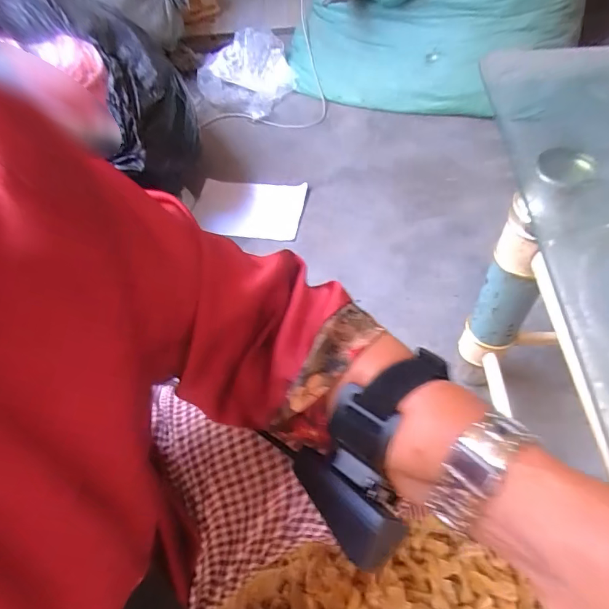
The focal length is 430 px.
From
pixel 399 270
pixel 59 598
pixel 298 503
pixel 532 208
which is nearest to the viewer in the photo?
pixel 59 598

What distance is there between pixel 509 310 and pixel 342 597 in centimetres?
42.0

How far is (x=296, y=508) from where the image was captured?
31.3cm

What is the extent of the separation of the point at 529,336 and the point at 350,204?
1.791ft

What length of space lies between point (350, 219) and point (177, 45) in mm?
907

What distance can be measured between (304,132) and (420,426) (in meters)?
1.262

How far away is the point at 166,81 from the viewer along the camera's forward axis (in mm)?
929

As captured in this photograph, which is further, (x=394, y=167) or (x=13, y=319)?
(x=394, y=167)

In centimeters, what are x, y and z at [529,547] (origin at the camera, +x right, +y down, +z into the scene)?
(8.2, 8.8, 15.6)

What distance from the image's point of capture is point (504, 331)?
2.121ft

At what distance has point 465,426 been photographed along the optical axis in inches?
7.13

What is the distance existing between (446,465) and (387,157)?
3.726 ft

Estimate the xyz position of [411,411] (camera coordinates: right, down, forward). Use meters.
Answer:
(0.049, 0.049, 0.195)

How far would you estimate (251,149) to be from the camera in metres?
1.286

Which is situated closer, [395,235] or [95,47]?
[95,47]

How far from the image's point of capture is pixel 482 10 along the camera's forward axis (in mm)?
1149

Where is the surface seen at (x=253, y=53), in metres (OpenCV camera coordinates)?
(-0.160, -0.790, 1.347)

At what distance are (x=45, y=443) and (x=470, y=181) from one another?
3.780 feet

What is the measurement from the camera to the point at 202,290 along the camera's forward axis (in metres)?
0.235

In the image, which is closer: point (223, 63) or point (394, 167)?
point (394, 167)

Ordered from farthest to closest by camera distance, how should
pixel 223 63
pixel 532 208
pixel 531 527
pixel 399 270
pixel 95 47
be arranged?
1. pixel 223 63
2. pixel 399 270
3. pixel 95 47
4. pixel 532 208
5. pixel 531 527

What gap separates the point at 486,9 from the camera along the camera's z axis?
115.4cm

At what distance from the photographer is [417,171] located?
1.157 metres
